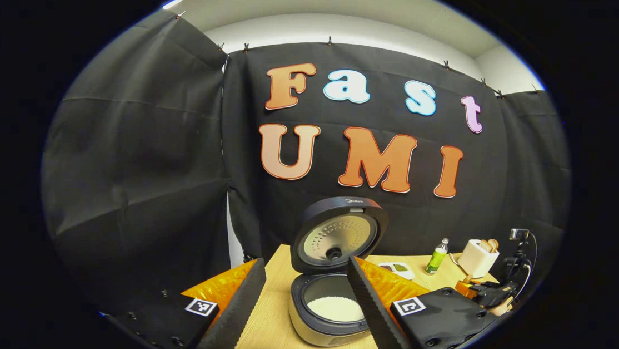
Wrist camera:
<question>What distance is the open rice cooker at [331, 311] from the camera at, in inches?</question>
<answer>Approx. 13.4 inches</answer>
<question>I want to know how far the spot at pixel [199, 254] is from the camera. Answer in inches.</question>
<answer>Approx. 27.3 inches</answer>
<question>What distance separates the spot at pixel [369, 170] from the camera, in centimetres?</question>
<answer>Approx. 82.0 centimetres</answer>
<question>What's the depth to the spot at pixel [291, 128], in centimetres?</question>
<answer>Approx. 87.5 centimetres</answer>
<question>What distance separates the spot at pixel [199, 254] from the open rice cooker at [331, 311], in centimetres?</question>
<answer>Approx. 72.0 centimetres</answer>
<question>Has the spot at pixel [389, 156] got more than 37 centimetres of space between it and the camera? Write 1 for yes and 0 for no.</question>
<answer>1</answer>
